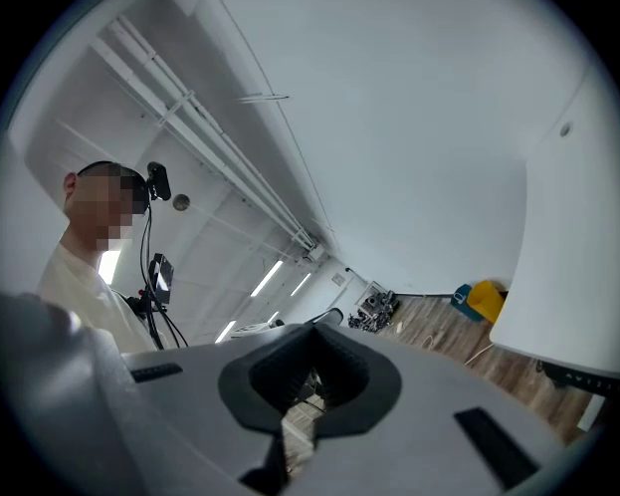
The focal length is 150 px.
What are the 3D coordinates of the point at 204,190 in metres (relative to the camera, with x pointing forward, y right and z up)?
(2.351, -1.942, 1.060)

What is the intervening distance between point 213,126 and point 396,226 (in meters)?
2.050

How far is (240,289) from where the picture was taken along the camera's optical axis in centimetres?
452.6

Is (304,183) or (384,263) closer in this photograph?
(304,183)

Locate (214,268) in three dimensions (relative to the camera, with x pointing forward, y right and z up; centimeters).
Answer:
(342.4, -242.3, -51.0)

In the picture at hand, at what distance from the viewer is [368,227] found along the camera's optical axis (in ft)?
6.141

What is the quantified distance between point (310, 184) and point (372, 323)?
4073 millimetres

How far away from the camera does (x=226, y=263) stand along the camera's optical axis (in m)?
3.648

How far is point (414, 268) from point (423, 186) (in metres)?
1.419

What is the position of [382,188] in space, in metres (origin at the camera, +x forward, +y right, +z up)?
(1.065, 0.567, 0.466)

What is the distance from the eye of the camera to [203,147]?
1.149m

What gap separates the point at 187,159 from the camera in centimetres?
184.8

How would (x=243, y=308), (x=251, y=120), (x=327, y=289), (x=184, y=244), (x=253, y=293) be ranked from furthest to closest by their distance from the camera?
(x=327, y=289) > (x=243, y=308) > (x=253, y=293) > (x=184, y=244) > (x=251, y=120)

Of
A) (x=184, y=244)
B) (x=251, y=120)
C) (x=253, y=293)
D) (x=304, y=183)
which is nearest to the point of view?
(x=251, y=120)

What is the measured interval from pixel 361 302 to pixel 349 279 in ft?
3.359

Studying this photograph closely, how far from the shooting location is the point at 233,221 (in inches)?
125.57

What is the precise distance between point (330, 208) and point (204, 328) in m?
5.319

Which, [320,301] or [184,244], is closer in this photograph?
[184,244]

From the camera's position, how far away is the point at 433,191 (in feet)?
2.322

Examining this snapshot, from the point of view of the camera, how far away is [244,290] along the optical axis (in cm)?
467.9

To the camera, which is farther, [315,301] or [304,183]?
[315,301]

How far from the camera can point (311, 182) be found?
1.928 metres

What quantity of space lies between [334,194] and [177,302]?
4302 millimetres
